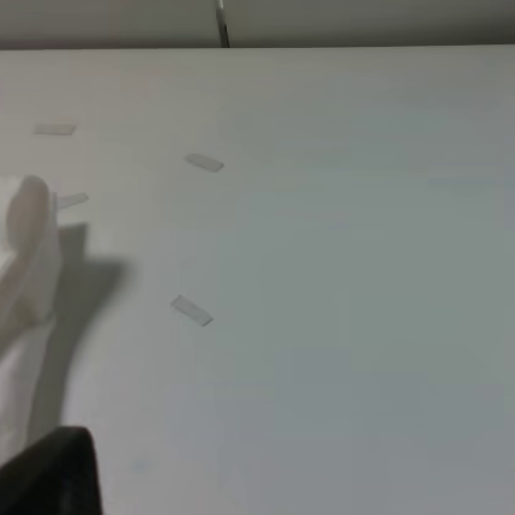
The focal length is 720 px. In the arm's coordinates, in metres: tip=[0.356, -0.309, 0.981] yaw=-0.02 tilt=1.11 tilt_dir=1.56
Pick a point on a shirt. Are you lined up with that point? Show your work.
Shirt: at (4, 299)
Going straight down, the gripper lands: below the picture
Offset right in the picture ≈ -0.207 m
Offset up in the picture ≈ 0.218 m
Picture right, in the arm's axes = (cos(yaw), sin(yaw)) = (cos(-0.02), sin(-0.02)) = (1.000, -0.020)
Picture up, in the arm's axes = (-sin(yaw), cos(yaw)) = (0.020, 1.000)
Move = offset right × picture right + offset up × picture up = -0.207 × (1.000, -0.020) + 0.218 × (0.020, 1.000) = (-0.203, 0.222) m
Goal = tip + move = (0.356, -0.309) + (-0.203, 0.222) = (0.153, -0.087) m
Distance to move = √((-0.203)² + 0.222²) = 0.301 m
Lined up (within 0.02 m)? 0.301 ≥ 0.02, so no
